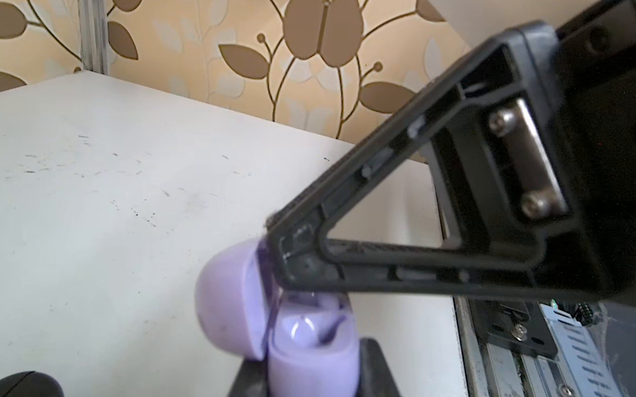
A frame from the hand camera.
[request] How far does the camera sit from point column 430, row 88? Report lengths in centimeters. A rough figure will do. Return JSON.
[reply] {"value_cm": 9}
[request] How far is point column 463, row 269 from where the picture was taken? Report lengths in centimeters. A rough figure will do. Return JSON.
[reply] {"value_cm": 9}
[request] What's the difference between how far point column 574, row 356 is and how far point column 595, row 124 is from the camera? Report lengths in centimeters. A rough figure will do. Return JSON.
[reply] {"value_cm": 26}
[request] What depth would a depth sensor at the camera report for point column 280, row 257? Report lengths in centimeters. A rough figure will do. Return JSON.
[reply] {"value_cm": 9}
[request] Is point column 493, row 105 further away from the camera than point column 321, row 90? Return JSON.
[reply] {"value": false}
